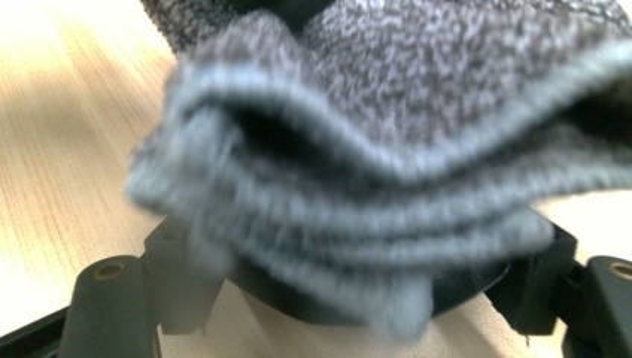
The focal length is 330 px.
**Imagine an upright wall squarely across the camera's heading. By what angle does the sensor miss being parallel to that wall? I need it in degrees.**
approximately 60 degrees

